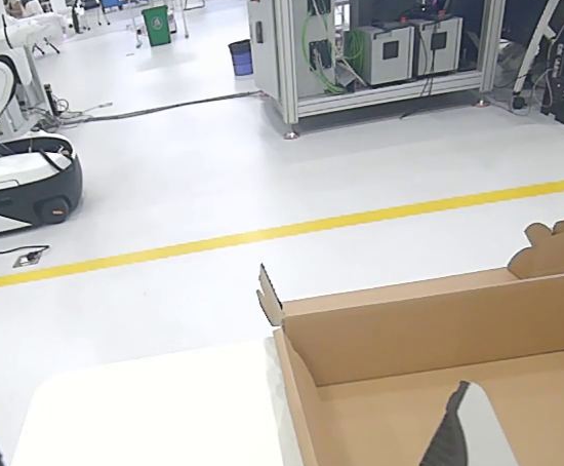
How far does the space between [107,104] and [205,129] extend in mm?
1420

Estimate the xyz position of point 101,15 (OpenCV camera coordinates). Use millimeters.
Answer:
(-2291, -2728, 6658)

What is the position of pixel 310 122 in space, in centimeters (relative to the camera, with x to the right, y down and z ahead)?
(15.8, -64.8, 327.7)

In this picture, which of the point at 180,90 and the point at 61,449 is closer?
the point at 61,449

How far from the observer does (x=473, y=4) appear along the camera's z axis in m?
3.278

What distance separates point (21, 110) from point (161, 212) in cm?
208.0

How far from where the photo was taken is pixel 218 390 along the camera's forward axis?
42.1cm

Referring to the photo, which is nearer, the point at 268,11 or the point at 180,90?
the point at 268,11

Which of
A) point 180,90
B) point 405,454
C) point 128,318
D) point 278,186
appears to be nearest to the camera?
point 405,454

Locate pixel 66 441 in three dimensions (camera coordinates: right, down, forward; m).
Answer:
(-0.181, 0.172, 0.370)

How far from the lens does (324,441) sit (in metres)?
0.316

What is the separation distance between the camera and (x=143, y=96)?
444.2cm

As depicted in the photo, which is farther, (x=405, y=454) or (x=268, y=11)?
(x=268, y=11)

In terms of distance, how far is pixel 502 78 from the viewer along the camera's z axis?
3.343m

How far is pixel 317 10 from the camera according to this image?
297.1 cm

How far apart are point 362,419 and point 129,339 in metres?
1.365

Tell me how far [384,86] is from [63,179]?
6.100 ft

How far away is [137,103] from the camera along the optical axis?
4.300 meters

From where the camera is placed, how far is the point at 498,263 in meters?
1.816

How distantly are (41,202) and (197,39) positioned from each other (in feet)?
13.915

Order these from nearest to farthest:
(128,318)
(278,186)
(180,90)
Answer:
(128,318), (278,186), (180,90)

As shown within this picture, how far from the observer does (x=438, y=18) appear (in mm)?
3161

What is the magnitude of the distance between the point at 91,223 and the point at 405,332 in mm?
2268
